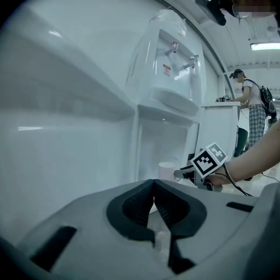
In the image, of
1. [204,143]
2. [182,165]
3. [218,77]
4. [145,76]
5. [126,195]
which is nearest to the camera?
[126,195]

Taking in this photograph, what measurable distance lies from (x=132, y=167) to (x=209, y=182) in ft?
0.838

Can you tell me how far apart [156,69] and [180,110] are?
0.157 metres

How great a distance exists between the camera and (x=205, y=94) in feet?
3.112

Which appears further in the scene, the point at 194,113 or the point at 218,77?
the point at 218,77

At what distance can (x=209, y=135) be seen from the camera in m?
0.813

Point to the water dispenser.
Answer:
(167, 70)

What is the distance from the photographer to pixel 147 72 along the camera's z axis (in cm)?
18.7

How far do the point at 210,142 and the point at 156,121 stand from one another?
967 mm

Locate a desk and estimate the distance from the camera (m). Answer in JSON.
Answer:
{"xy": [219, 107], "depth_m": 0.679}

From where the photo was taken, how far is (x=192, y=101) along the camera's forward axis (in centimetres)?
21.8

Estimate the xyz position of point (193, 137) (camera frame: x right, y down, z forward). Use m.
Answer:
(0.668, -0.038, 0.906)

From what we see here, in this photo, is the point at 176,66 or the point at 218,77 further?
the point at 218,77

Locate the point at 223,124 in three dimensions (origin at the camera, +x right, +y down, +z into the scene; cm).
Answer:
(94.4, -18.2, 65.3)

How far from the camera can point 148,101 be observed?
0.198 meters

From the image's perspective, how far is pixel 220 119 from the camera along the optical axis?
2.207ft

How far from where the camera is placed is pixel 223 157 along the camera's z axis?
0.159 metres

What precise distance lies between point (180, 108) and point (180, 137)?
151mm

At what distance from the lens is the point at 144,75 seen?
0.612 feet
